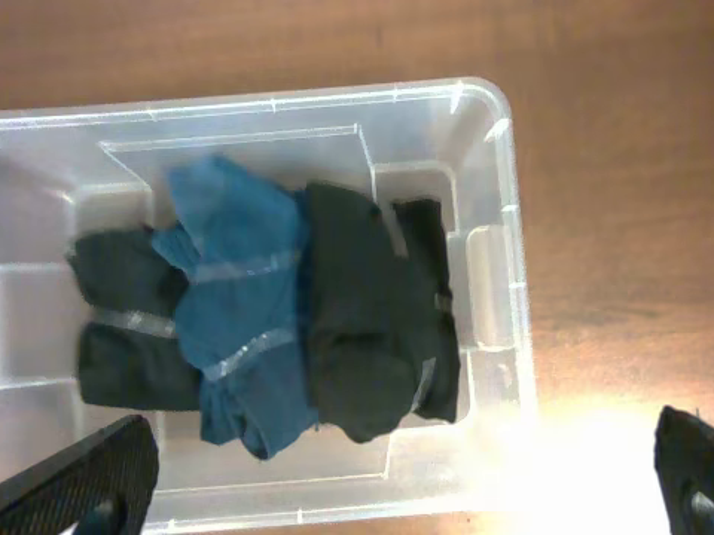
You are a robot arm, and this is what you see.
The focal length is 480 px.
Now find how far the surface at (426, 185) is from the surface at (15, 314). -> Taking depth into account, the surface at (15, 314) and the surface at (426, 185) are 13.8 inches apart.
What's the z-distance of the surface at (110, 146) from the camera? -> The camera is separated from the surface at (110, 146) by 14.5 inches.
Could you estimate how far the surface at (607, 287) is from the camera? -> In this image, the depth of the surface at (607, 287) is roughly 17.2 inches.
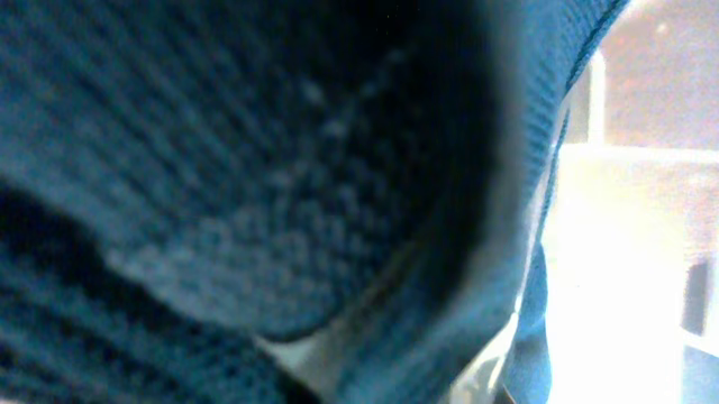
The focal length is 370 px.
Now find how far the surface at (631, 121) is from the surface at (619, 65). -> Taking depth into account, the surface at (619, 65) and the surface at (631, 121) are 1.6 inches apart.
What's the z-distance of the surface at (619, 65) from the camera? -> The camera is separated from the surface at (619, 65) by 9.7 inches.
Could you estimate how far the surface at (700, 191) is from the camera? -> In this image, the depth of the surface at (700, 191) is roughly 10.1 inches.
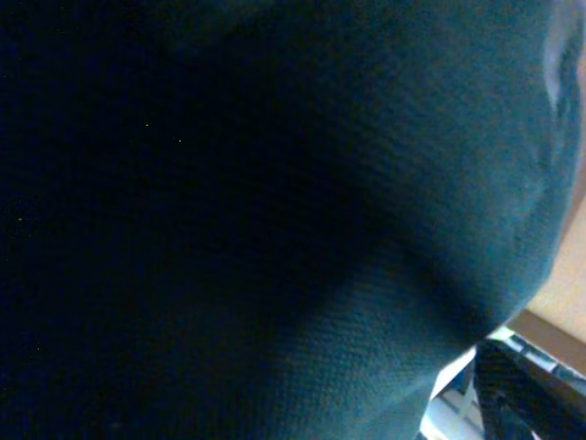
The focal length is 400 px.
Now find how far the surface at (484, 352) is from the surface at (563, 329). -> Taking depth into account, the surface at (563, 329) and the surface at (484, 352) are 17.4 inches apart.
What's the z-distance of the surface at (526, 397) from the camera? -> The camera is separated from the surface at (526, 397) by 2.7 inches.
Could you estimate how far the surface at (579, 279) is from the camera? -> In this image, the depth of the surface at (579, 279) is roughly 15.7 inches.
